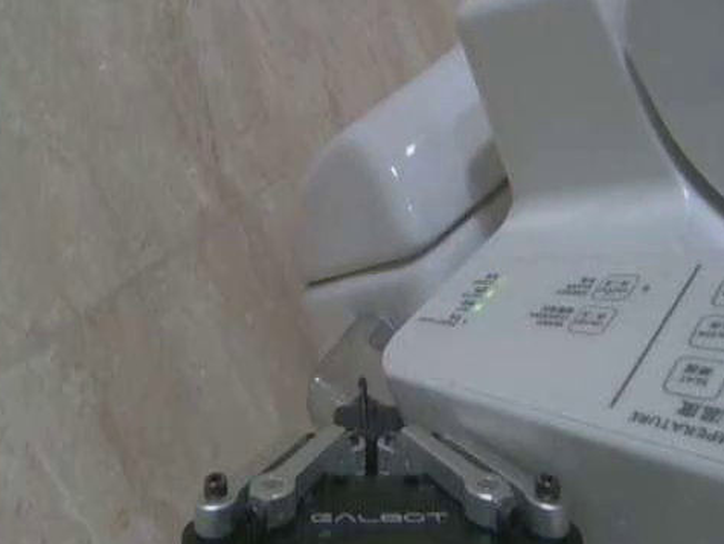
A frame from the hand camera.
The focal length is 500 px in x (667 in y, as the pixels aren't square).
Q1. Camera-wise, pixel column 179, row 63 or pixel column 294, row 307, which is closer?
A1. pixel column 179, row 63

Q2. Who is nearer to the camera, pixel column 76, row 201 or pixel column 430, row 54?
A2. pixel column 76, row 201

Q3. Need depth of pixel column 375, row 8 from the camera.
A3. 48.1 cm

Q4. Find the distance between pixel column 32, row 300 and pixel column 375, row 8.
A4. 35.8 cm

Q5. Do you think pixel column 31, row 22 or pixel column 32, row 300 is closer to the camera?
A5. pixel column 31, row 22

